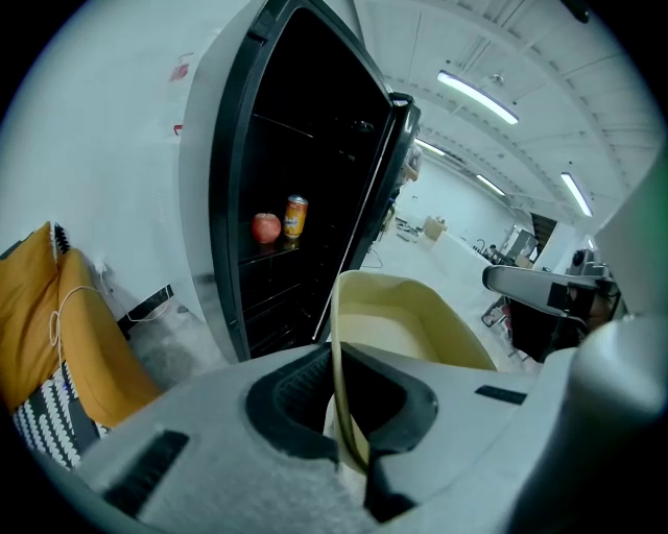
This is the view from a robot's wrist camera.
Under 740 mm from the camera, the apple near (265, 227)? (yes/no)
Answer: yes
What's the camera depth reading for pixel (367, 186) in mm? Digits only.
Answer: 375
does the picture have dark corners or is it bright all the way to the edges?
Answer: dark corners, like a fisheye lens
Find the distance between the can near (296, 216) and the camera. Answer in mm. Digits only.
Answer: 434
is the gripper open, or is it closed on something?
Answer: closed on a pale yellow bin's edge
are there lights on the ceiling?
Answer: yes, several long ones
Depth check: is pixel (316, 333) in front of pixel (430, 203) from the camera's point of view? (yes/no)
Answer: yes
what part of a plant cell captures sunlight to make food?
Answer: the chloroplast
